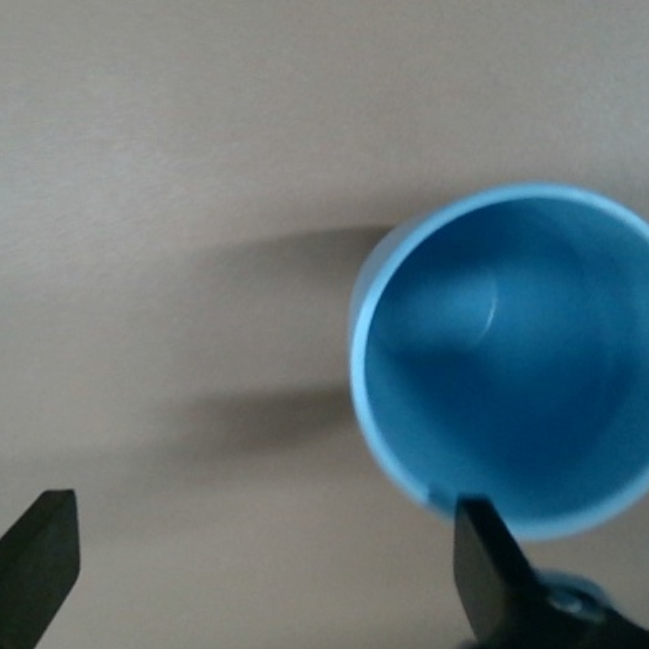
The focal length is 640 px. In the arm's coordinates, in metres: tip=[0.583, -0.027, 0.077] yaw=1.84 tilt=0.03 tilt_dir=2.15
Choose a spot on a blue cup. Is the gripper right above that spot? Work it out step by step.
Blue cup: pixel (527, 366)
Where the gripper would land: (274, 433)
Gap right in the image ≈ 0.087 m
Gap up in the image ≈ 0.030 m
Image right, in the arm's axes = (cos(yaw), sin(yaw)) = (cos(1.84), sin(1.84)) = (-0.266, 0.964)
Image up, in the arm's axes = (-sin(yaw), cos(yaw)) = (-0.964, -0.266)
Move = gap right * image right + gap up * image up = 0.087 * (-0.266, 0.964) + 0.030 * (-0.964, -0.266) = (-0.052, 0.076) m
Goal = tip + move = (0.583, -0.027) + (-0.052, 0.076) = (0.531, 0.049) m
Distance to move = sqrt((-0.052)^2 + 0.076^2) = 0.092 m
Lined up (within 0.02 m)? 0.092 >= 0.02, so no
